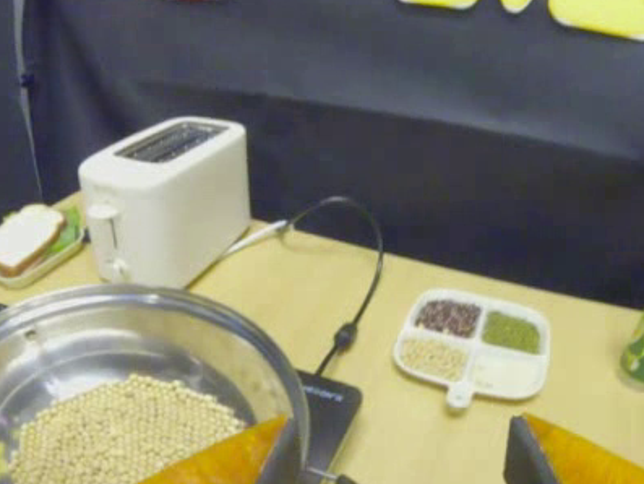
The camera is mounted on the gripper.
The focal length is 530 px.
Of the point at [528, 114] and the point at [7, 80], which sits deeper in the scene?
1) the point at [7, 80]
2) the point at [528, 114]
1) the point at [7, 80]
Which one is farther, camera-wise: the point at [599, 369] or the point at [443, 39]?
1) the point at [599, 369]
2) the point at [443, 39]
2) the point at [443, 39]
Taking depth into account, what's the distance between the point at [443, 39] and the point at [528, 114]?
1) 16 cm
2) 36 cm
1) 16 cm
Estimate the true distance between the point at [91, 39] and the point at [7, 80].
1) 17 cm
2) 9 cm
1) 17 cm
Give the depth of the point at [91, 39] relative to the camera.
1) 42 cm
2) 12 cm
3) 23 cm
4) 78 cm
4) 78 cm
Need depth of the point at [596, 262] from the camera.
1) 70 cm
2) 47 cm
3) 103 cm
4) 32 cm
1) 70 cm
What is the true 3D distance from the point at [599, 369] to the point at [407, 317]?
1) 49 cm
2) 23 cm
2) 23 cm
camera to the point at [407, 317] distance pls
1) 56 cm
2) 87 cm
1) 56 cm
